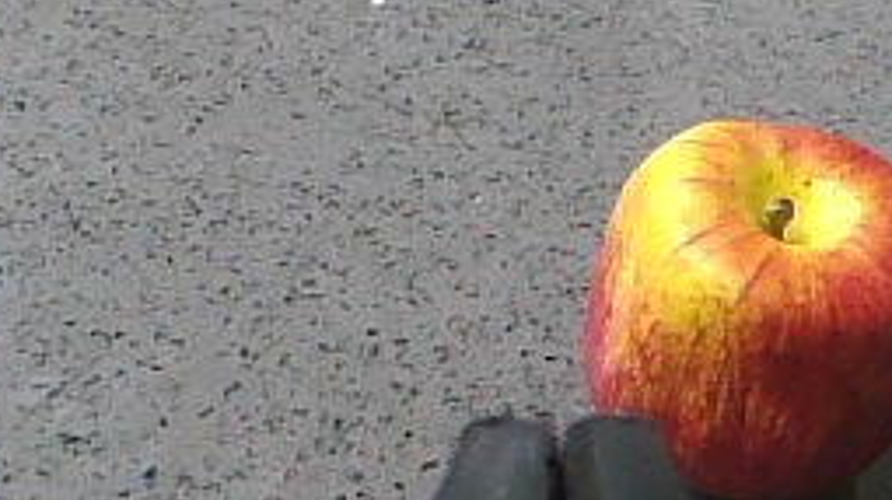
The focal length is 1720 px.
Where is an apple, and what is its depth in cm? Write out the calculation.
Position in the image: (771, 291)
Edges: (709, 490), (827, 135)
Span in pixels = √((827 − 709)² + (490 − 135)²) = 374 px
Actual span ≈ 7.4 cm
Distance = focal length × actual span / span in pixels = 1720 × 7.4 / 374 = 34.0 cm
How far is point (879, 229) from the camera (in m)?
0.326
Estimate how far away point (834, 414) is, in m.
0.319
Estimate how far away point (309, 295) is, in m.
0.390
